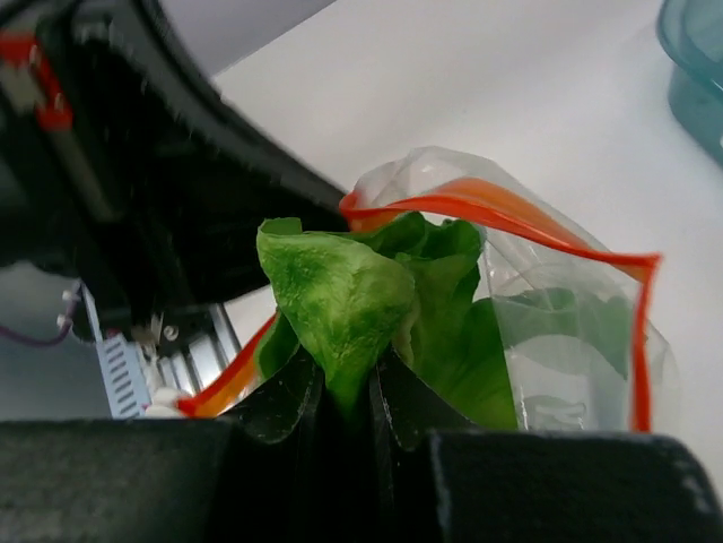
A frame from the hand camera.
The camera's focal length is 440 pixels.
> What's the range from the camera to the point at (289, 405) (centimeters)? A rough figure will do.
8 cm.
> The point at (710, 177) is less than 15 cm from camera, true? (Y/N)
N.
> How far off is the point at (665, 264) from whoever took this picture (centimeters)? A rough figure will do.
33 cm.
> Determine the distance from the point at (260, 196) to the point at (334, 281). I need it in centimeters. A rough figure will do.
7 cm.
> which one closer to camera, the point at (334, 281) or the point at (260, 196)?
The point at (334, 281).
